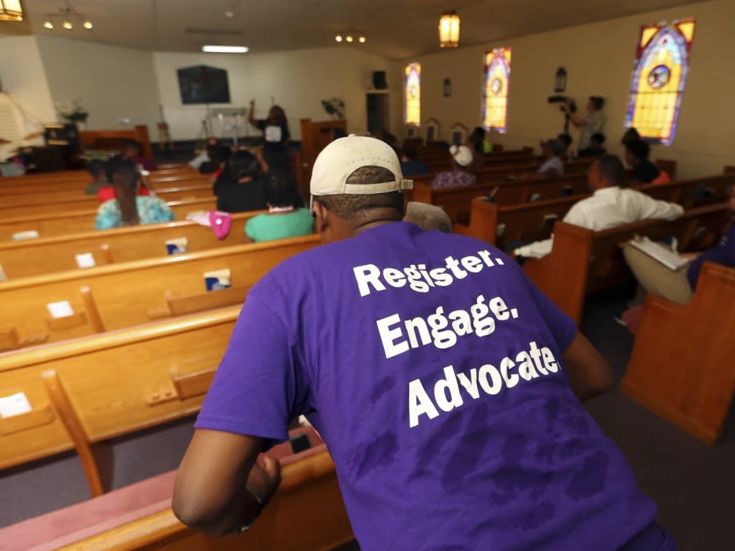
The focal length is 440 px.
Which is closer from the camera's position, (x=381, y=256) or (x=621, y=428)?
(x=381, y=256)

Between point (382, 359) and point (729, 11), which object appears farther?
point (729, 11)

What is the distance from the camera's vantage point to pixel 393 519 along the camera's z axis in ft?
2.15

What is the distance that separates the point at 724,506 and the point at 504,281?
5.53 feet

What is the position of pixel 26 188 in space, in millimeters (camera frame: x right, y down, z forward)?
(-3365, -865, 4370)

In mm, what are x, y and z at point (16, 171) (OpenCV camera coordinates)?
(-6383, -1899, 8069)

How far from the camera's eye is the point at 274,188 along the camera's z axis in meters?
2.59

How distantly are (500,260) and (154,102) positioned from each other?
14.1 metres

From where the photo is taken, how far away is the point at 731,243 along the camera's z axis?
1991 millimetres

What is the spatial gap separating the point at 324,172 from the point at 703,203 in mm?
4771

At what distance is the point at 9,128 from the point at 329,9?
22.7 feet

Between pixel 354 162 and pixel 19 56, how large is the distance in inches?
450

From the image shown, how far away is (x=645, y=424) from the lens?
7.04 ft

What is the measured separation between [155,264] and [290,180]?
0.91 m

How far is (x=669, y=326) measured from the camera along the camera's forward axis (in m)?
2.15

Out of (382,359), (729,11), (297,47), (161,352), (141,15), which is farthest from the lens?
(297,47)

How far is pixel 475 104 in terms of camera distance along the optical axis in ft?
33.2

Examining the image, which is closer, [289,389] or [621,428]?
[289,389]

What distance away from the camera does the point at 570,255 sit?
2.64 metres

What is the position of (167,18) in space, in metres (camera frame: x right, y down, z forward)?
(-3.78, -4.87, 8.32)

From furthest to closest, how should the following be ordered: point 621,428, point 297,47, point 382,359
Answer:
point 297,47 → point 621,428 → point 382,359

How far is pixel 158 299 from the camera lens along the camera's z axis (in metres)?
2.21

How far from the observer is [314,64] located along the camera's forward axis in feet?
42.0
